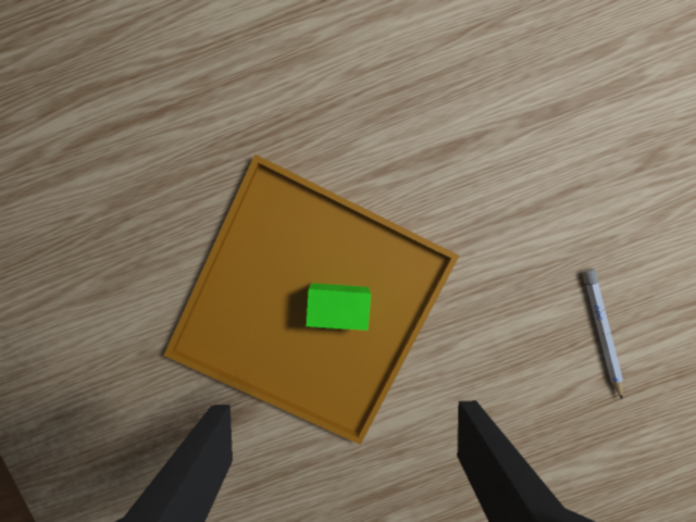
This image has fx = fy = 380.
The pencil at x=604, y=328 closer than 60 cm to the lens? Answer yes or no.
Yes
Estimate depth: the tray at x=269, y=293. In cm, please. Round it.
28 cm
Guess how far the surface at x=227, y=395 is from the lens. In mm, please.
296 mm
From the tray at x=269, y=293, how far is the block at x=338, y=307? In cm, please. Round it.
6 cm
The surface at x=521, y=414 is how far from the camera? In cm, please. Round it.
30 cm
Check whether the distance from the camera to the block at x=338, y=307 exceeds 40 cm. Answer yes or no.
No
